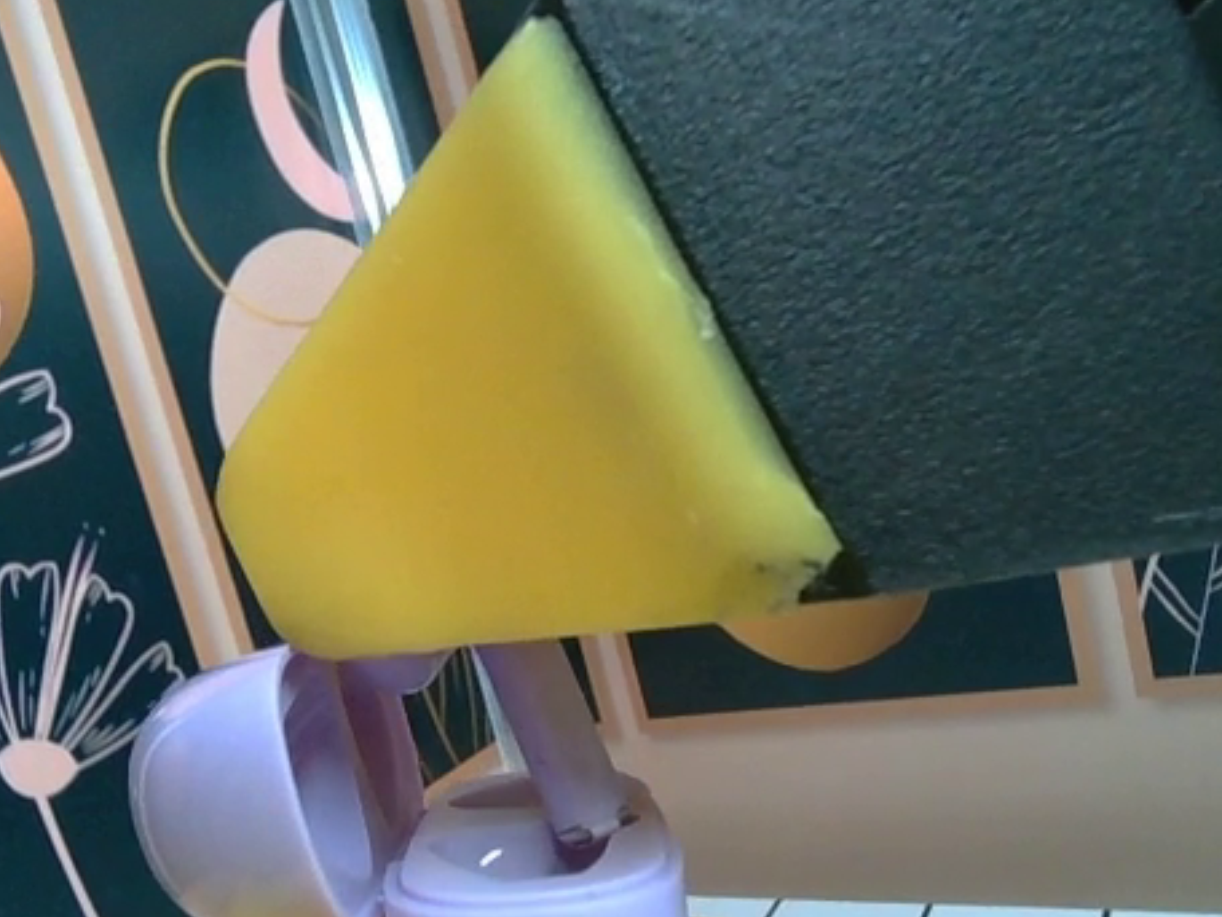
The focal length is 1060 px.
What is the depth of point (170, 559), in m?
0.631
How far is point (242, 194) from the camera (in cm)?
71.8
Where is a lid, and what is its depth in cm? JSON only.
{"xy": [274, 778], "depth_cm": 6.8}
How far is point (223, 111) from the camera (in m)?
0.714
